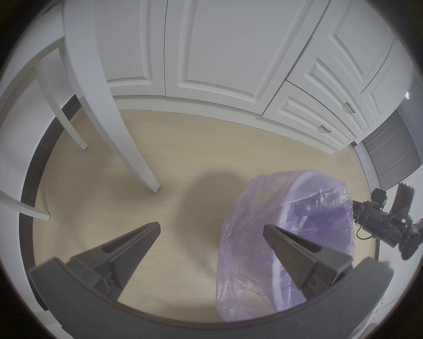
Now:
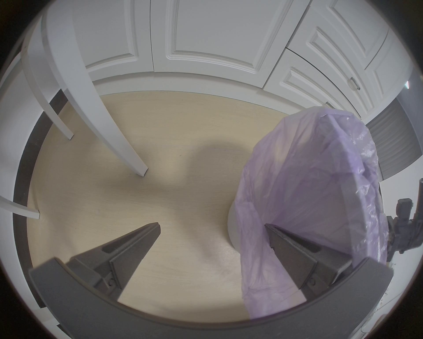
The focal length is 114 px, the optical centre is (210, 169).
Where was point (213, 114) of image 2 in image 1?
[217, 139]
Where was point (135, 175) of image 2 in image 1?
[149, 191]
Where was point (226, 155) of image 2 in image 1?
[226, 177]
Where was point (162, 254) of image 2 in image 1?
[170, 257]
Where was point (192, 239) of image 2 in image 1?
[195, 246]
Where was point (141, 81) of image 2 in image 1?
[153, 103]
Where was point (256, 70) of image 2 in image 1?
[256, 100]
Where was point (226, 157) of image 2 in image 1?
[225, 178]
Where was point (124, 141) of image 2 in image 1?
[147, 169]
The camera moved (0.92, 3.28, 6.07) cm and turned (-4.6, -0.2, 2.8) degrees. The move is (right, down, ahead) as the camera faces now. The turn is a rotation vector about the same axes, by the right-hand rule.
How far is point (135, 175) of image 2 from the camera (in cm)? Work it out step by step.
In image 1: (149, 191)
Lens distortion: too large to triangulate
Estimated depth ≈ 25.0 cm
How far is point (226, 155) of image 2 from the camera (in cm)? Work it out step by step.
In image 1: (226, 177)
Lens distortion: small
Corrected for the turn = (226, 177) rotated by (4.6, 0.2, -2.8) degrees = (227, 167)
Parallax in y = 167 - 155 = 12 px
Pixels from centre = 167 - 169 = -2 px
Depth = (focal length · move down - pixels from centre · move ahead) / parallax = (114 · 3.28 - (-2) · 6.07) / 12 = (373.92 - (-12.14)) / 12 = 386.06 / 12 = 32.2 cm
